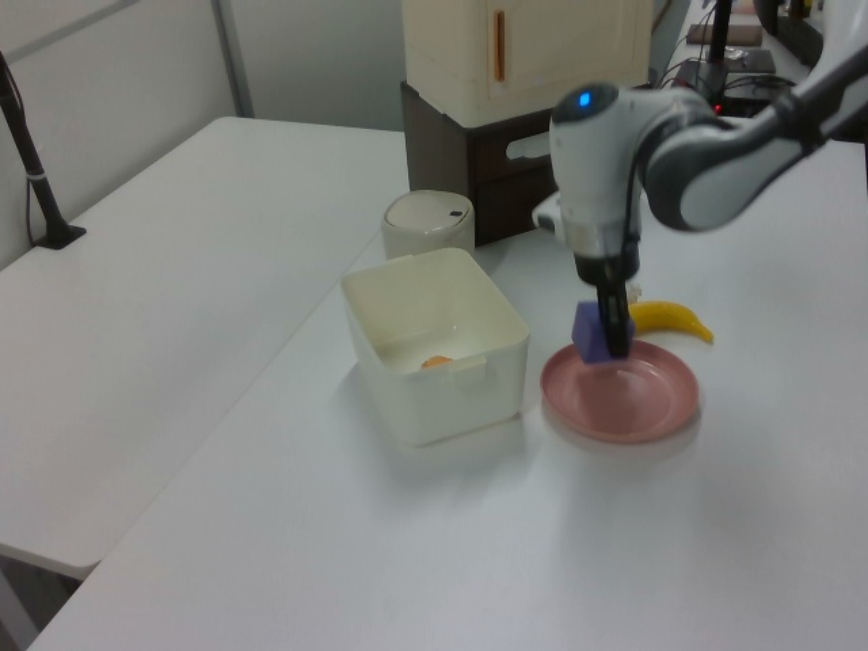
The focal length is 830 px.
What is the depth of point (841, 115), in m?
0.764
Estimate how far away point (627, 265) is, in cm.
94.7
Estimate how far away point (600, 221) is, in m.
0.897
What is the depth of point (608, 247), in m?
0.916
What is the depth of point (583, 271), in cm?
96.7
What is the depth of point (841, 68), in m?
0.744
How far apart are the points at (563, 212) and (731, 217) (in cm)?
18.6
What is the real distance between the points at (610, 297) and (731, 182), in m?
0.235
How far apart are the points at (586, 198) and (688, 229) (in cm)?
11.7
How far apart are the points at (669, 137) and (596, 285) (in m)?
0.214
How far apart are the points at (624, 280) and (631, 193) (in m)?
0.111
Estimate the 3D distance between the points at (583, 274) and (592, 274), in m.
0.014
